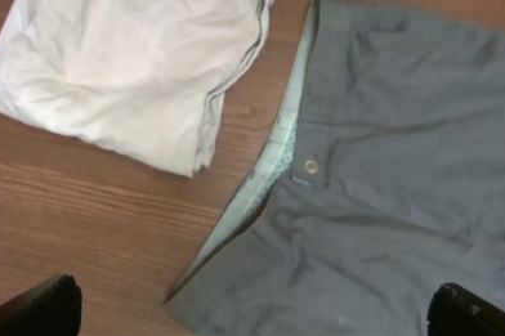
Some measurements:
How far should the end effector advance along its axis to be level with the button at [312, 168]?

Approx. 35.0 cm.

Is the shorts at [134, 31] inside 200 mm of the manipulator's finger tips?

No

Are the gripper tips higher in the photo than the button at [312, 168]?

No.

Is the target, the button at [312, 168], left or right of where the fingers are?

Right for the button at [312, 168].

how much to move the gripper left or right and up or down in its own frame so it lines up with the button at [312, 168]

The gripper should go 6.2 cm to the right and 15.7 cm down.

